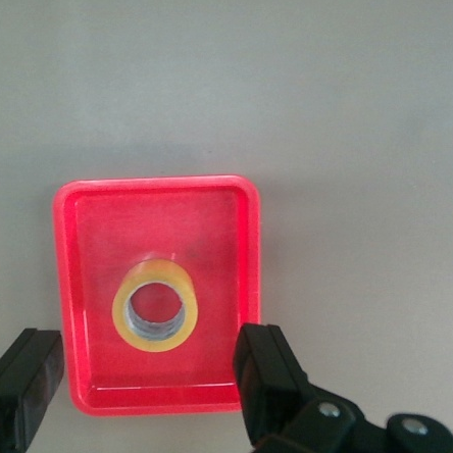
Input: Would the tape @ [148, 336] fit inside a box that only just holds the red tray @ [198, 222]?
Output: Yes
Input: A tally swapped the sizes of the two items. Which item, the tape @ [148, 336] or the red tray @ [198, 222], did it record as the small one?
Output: The red tray
